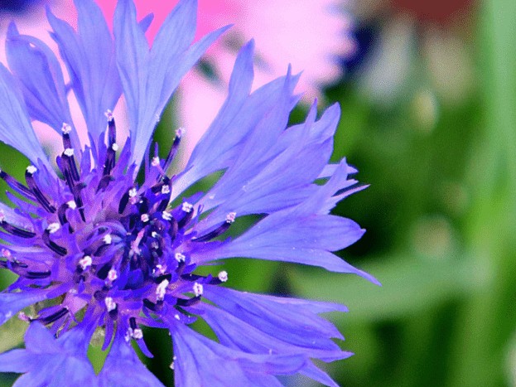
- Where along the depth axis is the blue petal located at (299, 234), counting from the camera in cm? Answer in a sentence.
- The depth is 11.4 cm.
